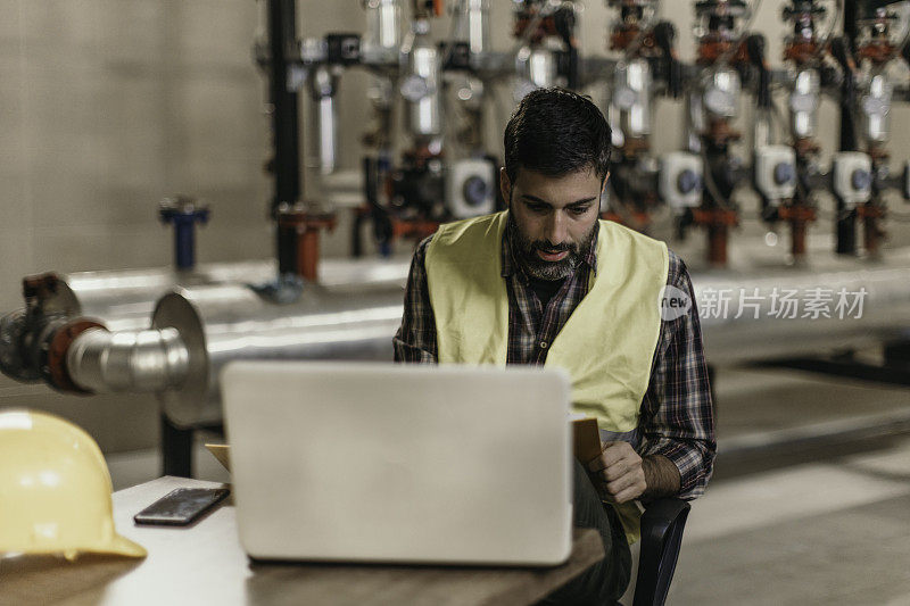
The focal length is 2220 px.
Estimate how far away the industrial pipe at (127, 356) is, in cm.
398.0
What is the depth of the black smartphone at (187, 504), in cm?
287.2
